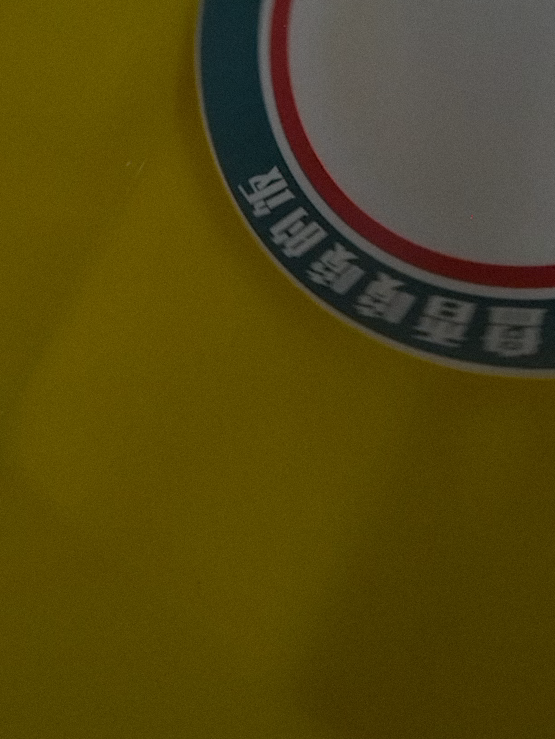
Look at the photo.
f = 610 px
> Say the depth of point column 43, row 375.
0.236 m
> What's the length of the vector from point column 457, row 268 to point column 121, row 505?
0.131 m
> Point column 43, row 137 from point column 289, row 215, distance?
0.076 m
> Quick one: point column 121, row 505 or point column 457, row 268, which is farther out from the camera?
Point column 121, row 505
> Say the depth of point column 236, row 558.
0.210 m
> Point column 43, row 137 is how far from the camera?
0.185 m
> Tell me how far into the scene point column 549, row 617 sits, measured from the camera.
0.178 m
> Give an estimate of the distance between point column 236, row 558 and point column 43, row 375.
0.090 m
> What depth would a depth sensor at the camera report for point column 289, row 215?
0.184 m
